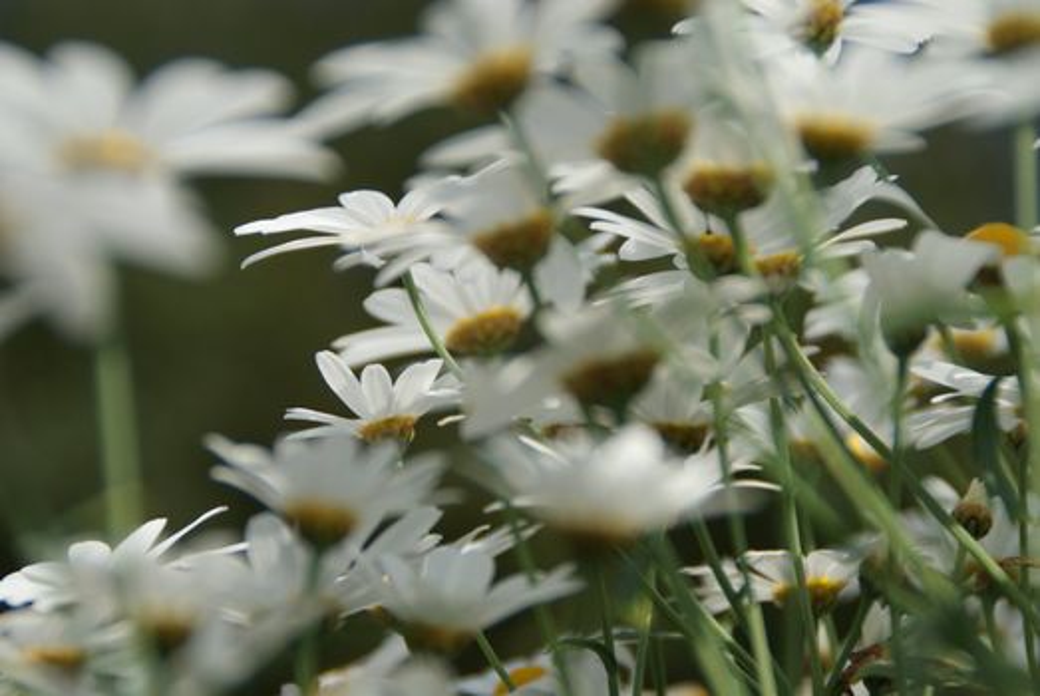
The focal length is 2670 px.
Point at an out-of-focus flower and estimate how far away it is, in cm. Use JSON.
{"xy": [327, 484], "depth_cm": 41.1}
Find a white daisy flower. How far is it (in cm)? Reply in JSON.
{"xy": [613, 484], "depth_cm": 39.4}
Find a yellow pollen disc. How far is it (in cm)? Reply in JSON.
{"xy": [645, 142], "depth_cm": 41.9}
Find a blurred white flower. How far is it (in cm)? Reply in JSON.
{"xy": [378, 400], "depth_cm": 57.4}
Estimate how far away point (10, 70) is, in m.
0.359
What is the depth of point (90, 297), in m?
0.343
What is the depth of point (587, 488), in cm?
39.5
